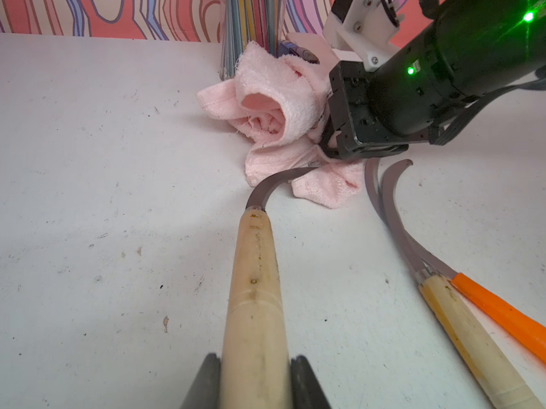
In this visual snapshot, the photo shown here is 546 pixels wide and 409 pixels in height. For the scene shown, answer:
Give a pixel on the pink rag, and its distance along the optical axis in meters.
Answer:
(265,111), 0.278 meters

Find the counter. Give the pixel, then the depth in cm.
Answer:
(23,226), 21.6 cm

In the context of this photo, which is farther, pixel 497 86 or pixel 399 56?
pixel 399 56

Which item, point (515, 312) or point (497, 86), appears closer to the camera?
point (497, 86)

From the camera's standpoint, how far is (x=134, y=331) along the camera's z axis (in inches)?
7.18

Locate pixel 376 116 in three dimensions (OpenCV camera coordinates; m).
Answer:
(0.083, -0.067, 0.237)

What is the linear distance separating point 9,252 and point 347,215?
0.961 feet

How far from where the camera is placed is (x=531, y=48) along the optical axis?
0.528ft

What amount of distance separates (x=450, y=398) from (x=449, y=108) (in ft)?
0.61

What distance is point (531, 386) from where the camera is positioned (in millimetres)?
209

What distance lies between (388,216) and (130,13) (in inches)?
20.31

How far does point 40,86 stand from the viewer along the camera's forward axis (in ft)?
1.12

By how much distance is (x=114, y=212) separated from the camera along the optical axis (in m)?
0.24

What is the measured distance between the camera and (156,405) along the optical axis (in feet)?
0.52

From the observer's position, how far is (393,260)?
0.26 m

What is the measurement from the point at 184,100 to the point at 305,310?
0.30 metres

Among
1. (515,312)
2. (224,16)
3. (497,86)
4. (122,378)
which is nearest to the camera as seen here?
(122,378)

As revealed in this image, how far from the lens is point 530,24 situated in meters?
0.16

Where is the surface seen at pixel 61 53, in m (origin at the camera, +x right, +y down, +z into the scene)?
(-0.321, -0.214, 0.401)
